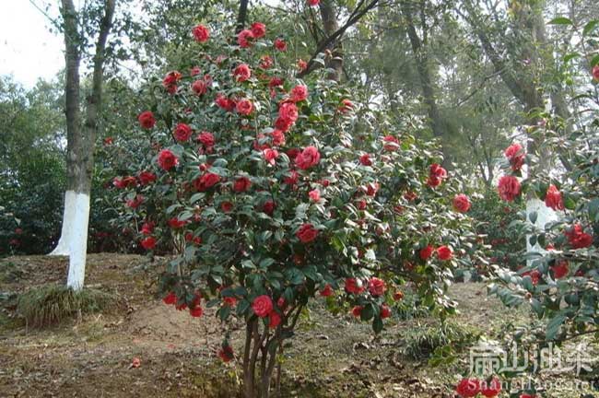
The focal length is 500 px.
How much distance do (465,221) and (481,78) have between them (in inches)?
213

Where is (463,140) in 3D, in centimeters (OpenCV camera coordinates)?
(385, -137, 1174)

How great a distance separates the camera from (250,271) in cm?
197

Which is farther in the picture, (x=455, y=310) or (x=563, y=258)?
(x=455, y=310)

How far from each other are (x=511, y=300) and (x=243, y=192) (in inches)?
41.2

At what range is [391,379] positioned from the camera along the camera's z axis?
3.26m

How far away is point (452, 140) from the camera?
10453 mm

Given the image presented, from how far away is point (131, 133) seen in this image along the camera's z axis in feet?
13.0

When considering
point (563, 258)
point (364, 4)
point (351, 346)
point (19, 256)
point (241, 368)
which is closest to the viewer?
point (563, 258)

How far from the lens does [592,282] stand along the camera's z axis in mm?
1510

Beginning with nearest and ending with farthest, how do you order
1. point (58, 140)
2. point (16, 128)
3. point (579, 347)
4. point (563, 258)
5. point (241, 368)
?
point (563, 258) < point (579, 347) < point (241, 368) < point (16, 128) < point (58, 140)

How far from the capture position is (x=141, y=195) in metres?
2.56

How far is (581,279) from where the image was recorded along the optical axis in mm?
1509

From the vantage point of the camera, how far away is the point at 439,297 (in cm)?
255

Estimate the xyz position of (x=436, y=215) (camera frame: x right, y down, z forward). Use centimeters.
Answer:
(66, 8, 241)

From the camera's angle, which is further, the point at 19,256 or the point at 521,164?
the point at 19,256

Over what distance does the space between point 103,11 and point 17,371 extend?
3606mm

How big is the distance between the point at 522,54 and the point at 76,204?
5152 mm

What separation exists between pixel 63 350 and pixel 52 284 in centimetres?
154

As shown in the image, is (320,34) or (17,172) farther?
(17,172)

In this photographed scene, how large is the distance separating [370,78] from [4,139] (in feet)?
26.6

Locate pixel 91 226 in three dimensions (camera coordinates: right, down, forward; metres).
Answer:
(-3.25, 0.43, 7.86)

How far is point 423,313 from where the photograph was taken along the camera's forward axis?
456 cm
